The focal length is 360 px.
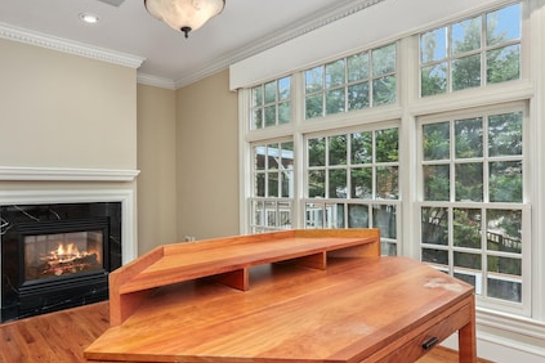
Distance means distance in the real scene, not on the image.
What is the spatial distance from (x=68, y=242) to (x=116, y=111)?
1540mm

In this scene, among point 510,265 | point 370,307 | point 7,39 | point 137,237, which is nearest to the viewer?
point 370,307

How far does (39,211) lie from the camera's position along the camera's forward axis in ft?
11.0

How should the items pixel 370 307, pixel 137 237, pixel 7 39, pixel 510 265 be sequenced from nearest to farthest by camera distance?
1. pixel 370 307
2. pixel 510 265
3. pixel 7 39
4. pixel 137 237

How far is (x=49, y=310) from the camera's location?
320 cm

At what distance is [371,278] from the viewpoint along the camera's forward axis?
1.63 metres

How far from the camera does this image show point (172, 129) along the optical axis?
4.99 m

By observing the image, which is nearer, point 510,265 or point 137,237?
point 510,265

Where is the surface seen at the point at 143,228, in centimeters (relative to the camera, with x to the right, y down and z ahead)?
(-174, 63, 472)

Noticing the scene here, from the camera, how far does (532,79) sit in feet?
7.63

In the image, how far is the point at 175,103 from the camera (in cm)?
501

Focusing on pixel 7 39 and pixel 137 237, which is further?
pixel 137 237

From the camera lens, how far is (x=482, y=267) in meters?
2.63

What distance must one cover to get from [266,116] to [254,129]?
203mm

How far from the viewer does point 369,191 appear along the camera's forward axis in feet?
10.4

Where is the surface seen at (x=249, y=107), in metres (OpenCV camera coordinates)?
(-0.28, -0.84, 4.04)

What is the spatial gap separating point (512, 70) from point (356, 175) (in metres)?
1.28

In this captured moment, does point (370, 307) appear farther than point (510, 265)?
No

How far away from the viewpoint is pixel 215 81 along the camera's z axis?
4.40 m

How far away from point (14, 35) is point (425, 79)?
366 cm

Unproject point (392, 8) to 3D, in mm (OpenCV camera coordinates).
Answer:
(889, -1316, 2811)

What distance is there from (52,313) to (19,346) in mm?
674

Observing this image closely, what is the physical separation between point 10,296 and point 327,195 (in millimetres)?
3122
